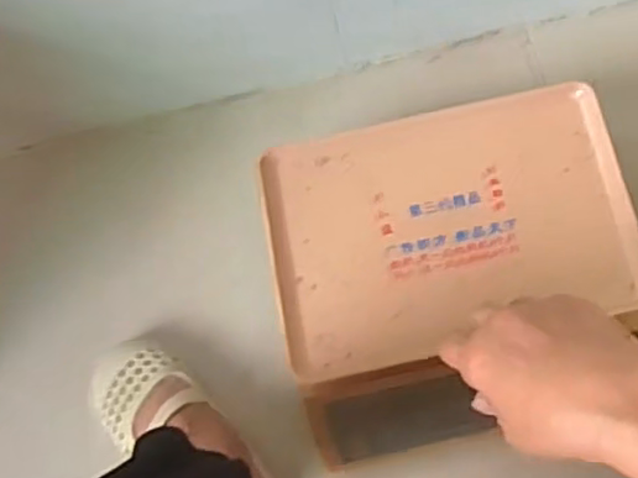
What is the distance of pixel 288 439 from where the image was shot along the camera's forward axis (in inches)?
31.85

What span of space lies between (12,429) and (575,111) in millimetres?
683

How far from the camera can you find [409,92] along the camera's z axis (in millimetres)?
902

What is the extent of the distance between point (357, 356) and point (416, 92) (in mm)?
364

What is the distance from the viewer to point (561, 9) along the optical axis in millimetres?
853

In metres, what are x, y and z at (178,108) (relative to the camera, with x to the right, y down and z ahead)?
(-0.152, -0.149, 0.915)

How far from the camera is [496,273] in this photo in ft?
2.228

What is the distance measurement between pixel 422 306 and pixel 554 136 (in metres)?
0.206

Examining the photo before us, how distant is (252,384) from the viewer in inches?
31.71

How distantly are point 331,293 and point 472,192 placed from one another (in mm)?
161

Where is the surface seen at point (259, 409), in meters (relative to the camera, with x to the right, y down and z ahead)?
(-0.055, 0.175, 0.805)

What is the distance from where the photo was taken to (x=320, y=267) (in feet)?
2.342

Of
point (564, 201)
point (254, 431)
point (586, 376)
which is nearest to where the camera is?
point (586, 376)

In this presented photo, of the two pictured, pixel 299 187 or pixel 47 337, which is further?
pixel 47 337

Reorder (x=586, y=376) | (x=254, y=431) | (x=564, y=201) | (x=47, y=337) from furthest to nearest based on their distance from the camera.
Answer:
(x=47, y=337) → (x=254, y=431) → (x=564, y=201) → (x=586, y=376)

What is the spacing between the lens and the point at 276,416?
80.8 centimetres

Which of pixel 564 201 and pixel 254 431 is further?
pixel 254 431

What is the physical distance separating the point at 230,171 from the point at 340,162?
207 mm

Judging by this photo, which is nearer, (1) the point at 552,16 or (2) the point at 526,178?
(2) the point at 526,178

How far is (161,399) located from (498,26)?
0.540 m

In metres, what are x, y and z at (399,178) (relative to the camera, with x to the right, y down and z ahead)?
(0.082, -0.057, 0.729)

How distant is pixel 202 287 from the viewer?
91.1 cm

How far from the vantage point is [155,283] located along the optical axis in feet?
3.039
